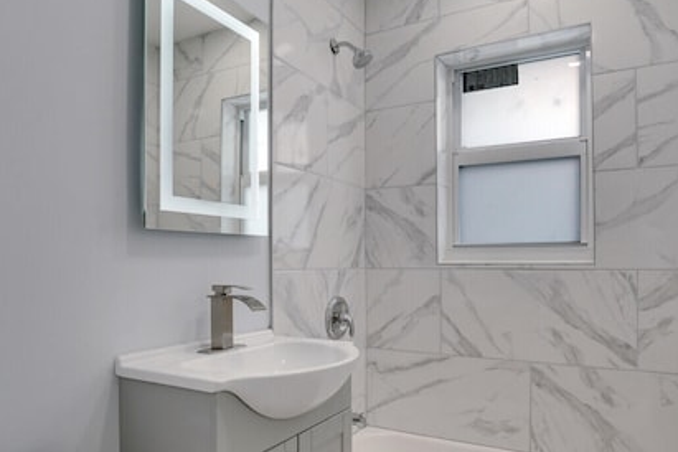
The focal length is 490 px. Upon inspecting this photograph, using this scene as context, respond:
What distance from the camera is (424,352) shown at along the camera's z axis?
2.31 m

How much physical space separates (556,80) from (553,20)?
26 cm

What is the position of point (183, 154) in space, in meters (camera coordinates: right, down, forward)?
(-0.45, -0.20, 1.45)

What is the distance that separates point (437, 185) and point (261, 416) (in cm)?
153

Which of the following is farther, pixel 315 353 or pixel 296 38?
pixel 296 38

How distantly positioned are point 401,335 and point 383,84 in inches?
49.2

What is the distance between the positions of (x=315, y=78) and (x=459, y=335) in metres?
1.30

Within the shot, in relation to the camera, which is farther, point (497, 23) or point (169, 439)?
point (497, 23)

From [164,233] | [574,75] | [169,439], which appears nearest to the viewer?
[169,439]

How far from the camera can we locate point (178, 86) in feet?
4.75

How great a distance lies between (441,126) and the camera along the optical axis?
2.45 metres

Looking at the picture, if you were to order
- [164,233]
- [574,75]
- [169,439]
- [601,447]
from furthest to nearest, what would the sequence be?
[574,75]
[601,447]
[164,233]
[169,439]

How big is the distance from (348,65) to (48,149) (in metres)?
1.61

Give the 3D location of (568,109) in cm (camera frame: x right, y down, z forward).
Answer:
(102, -51, 230)

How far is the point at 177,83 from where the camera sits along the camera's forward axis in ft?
4.73

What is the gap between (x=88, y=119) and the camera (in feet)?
3.97

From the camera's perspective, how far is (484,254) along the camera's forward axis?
2.37 m

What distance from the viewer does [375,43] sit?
2602mm

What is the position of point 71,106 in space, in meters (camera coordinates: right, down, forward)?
(-0.63, -0.28, 1.17)

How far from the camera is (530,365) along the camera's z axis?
6.87 ft

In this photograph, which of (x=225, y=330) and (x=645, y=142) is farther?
(x=645, y=142)

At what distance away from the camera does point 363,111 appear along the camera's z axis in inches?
101

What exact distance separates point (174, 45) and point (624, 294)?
6.07 feet
